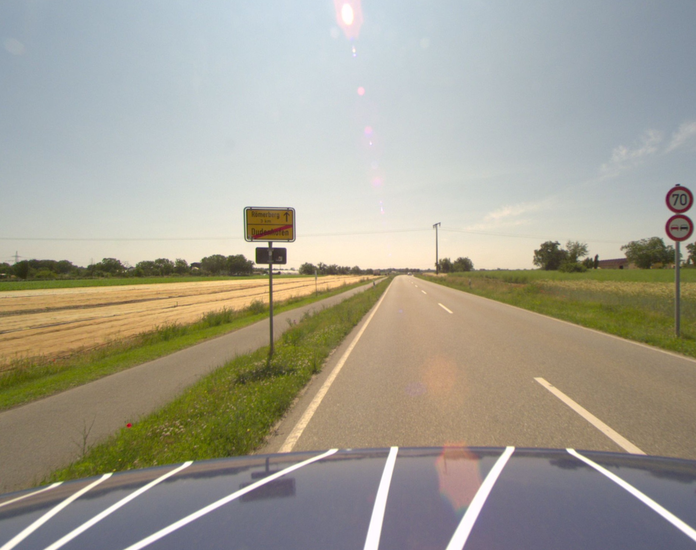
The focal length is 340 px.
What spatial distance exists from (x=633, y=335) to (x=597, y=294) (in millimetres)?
6986

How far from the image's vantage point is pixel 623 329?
8.27m

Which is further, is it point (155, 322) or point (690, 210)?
point (155, 322)

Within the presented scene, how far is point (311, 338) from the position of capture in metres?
8.99

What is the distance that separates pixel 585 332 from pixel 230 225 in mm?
9071

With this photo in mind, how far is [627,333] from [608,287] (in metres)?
9.68

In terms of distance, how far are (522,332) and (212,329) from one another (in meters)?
11.0

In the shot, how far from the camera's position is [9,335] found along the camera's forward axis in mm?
17397

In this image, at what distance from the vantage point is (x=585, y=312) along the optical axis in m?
10.1

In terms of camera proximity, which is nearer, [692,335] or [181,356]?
[692,335]

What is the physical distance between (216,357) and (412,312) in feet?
24.4

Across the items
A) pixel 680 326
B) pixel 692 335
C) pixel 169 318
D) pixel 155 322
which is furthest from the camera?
pixel 169 318

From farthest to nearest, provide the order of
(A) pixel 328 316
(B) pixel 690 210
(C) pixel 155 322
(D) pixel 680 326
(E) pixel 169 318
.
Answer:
1. (E) pixel 169 318
2. (C) pixel 155 322
3. (A) pixel 328 316
4. (D) pixel 680 326
5. (B) pixel 690 210

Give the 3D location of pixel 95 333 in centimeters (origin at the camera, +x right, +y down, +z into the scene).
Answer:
(-1141, 270, 1766)

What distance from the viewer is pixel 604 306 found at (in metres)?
12.0

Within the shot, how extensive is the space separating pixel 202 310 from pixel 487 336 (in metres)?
22.5

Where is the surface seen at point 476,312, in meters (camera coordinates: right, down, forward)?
(5.13, 1.50, 12.96)

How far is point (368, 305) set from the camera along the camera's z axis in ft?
52.6

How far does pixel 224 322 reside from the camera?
14.7 meters

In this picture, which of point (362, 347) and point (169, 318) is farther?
point (169, 318)

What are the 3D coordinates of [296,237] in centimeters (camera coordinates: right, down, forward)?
(-94, -72, 683)

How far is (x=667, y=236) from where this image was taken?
6.40m

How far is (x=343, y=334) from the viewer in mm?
8911
